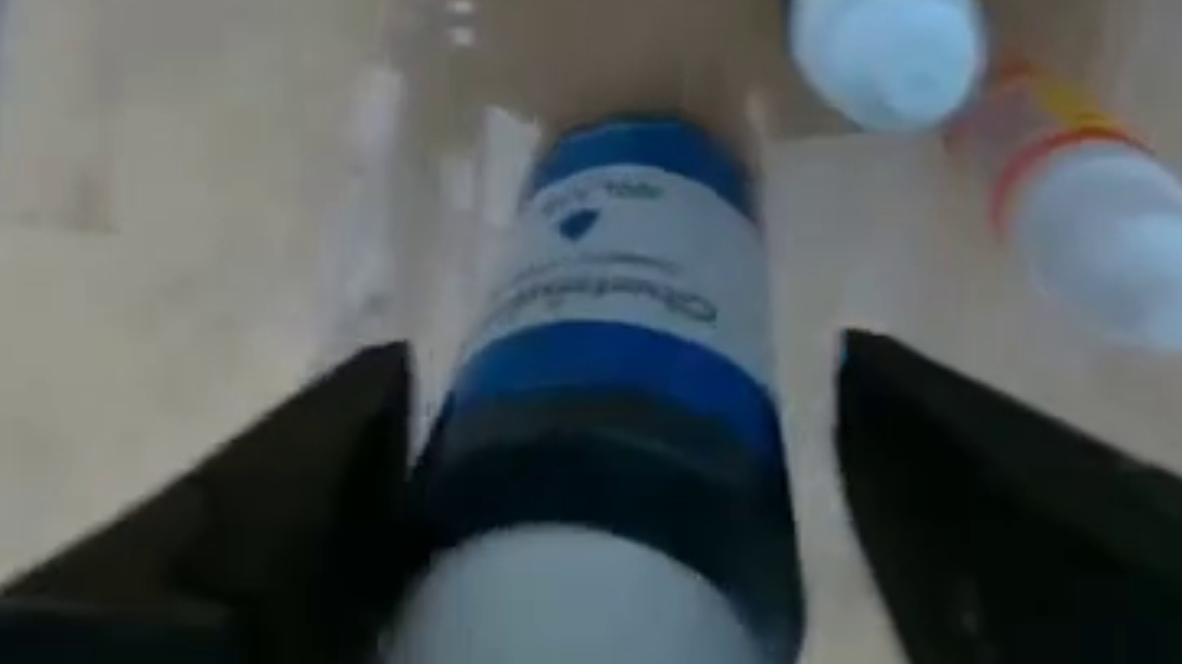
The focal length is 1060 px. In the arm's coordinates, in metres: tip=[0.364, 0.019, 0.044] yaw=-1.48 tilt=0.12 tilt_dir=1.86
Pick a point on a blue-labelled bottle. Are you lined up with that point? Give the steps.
Blue-labelled bottle: pixel (607, 288)
Going straight down, the gripper lands at: (625, 190)
Offset right in the image ≈ -0.001 m
Offset up in the image ≈ 0.012 m, after correcting for the viewing angle (in raw pixels, the point is below the landing spot)
Image right, in the arm's axes = (cos(yaw), sin(yaw)) = (cos(-1.48), sin(-1.48)) = (0.091, -0.996)
Image up, in the arm's axes = (-sin(yaw), cos(yaw)) = (0.996, 0.091)
Move = offset right * image right + offset up * image up = -0.001 * (0.091, -0.996) + 0.012 * (0.996, 0.091) = (0.012, 0.002) m
Goal = tip + move = (0.364, 0.019) + (0.012, 0.002) = (0.376, 0.021) m
Distance to move = sqrt(0.012^2 + 0.002^2) = 0.012 m
Lined up (within 0.02 m)? 0.012 < 0.02, so yes
